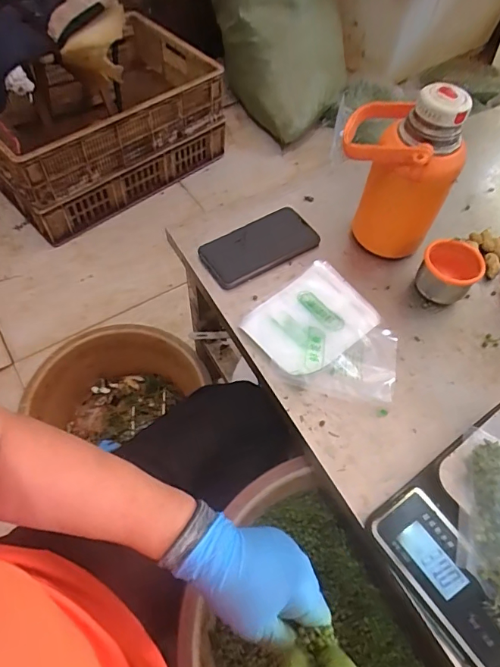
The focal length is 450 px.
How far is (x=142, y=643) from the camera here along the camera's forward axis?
0.39 meters

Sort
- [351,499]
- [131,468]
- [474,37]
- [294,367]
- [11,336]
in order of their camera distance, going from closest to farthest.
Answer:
1. [131,468]
2. [351,499]
3. [294,367]
4. [11,336]
5. [474,37]

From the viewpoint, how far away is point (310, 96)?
4.761 ft

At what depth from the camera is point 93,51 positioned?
3.312 ft

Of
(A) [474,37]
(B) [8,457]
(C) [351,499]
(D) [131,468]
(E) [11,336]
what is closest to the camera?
(B) [8,457]

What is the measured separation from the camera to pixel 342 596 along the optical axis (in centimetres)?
51.0

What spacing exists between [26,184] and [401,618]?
3.695ft

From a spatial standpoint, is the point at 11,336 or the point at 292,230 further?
the point at 11,336

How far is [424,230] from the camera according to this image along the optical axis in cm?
57.6

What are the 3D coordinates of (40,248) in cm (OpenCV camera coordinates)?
(-57.1, -23.2, 123.3)

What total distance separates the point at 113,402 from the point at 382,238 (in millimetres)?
653

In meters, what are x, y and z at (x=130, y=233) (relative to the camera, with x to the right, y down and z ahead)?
(-0.340, -0.284, 1.289)

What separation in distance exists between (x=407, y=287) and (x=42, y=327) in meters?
0.86

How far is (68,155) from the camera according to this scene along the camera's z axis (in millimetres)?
1072

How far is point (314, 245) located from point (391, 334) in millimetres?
166

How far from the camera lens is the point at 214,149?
1445 mm

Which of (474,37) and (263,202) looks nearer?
(263,202)

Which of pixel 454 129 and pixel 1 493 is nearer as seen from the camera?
pixel 1 493

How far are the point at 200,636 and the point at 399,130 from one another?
0.57 m

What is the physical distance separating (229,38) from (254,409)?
143.0 cm

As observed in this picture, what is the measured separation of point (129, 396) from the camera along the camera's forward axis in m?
0.97

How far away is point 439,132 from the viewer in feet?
1.57

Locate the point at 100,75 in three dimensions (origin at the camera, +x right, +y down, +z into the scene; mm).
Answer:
(-370, -638, 1119)
